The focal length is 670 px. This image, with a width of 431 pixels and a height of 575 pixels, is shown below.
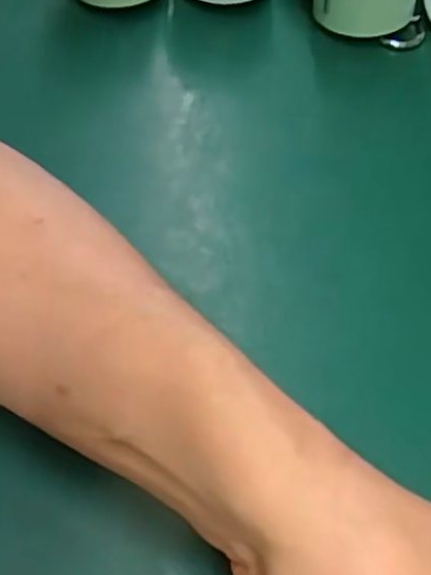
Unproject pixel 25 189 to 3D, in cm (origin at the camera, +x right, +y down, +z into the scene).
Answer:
(-7.4, -3.8, 25.8)

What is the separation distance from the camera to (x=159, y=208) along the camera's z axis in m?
0.350

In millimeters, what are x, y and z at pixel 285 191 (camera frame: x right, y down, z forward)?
(37, -51, 363)

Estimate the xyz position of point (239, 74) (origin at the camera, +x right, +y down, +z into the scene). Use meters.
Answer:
(0.014, -0.130, 0.417)

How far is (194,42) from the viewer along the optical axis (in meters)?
0.437

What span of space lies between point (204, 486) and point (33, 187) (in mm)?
135

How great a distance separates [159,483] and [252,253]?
0.155 m

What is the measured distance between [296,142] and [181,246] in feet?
0.314

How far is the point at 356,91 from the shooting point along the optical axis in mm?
406

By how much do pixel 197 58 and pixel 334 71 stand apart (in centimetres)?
8.6

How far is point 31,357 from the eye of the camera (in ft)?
0.745

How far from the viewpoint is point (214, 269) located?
343 millimetres

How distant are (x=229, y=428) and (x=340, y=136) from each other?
233mm

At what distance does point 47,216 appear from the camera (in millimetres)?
248

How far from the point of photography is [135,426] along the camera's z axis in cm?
21.4

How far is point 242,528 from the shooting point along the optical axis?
0.196 metres

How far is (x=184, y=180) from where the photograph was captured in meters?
0.362
